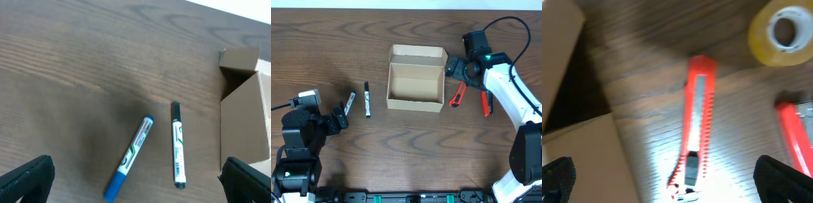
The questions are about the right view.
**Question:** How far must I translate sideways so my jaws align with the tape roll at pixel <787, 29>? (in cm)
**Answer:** It comes to 11 centimetres to the right.

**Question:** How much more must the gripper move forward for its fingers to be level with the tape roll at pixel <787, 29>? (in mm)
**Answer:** About 106 millimetres.

